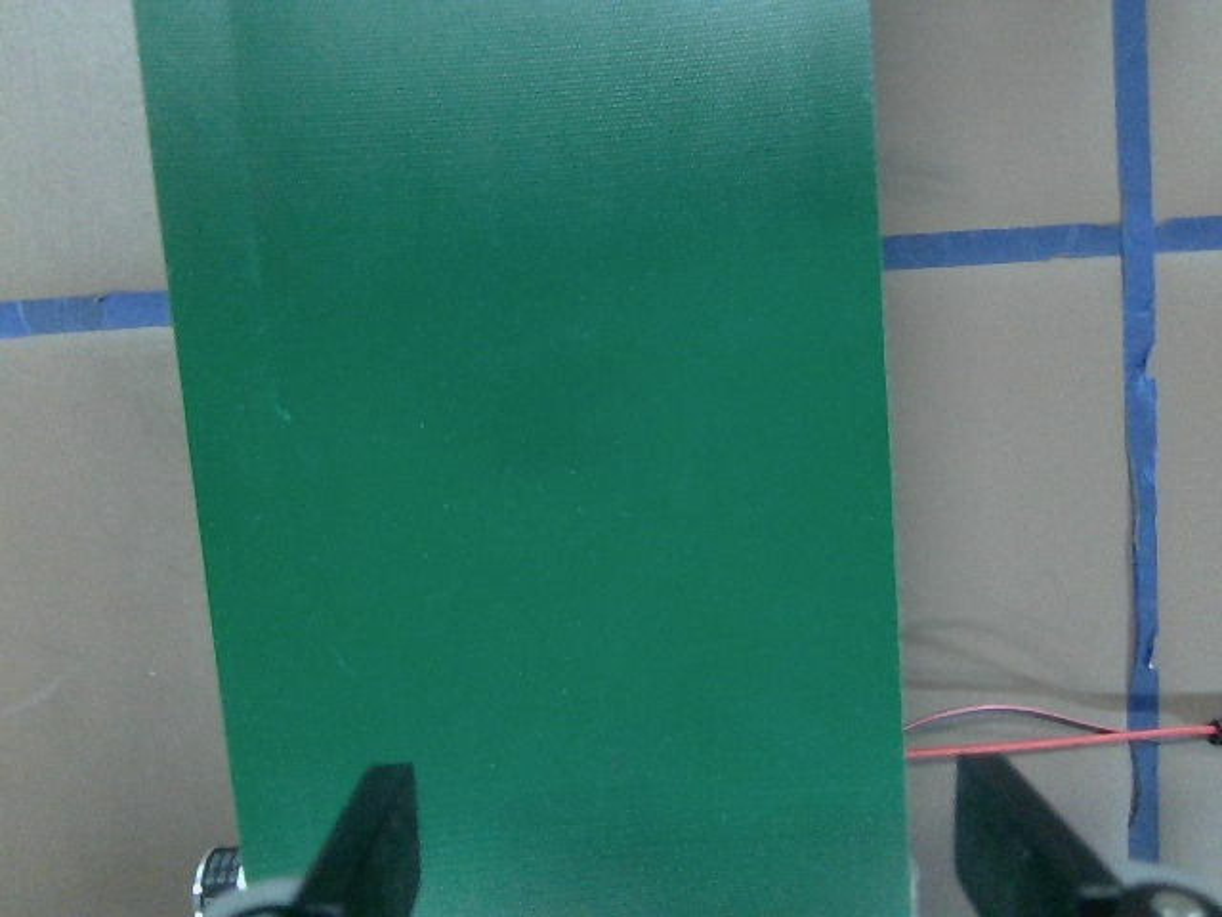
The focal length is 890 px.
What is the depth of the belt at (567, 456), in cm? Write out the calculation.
Physical size ≈ 14.6 cm
Endpoints: (194, 473), (889, 442)
Size in pixels = √((889 - 194)² + (473 - 442)²) = 696 px
Depth = focal length × physical size / size in pixels = 890 × 14.6 / 696 = 18.7 cm
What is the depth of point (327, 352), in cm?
18.4
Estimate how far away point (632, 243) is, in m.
0.184
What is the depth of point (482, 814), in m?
0.197
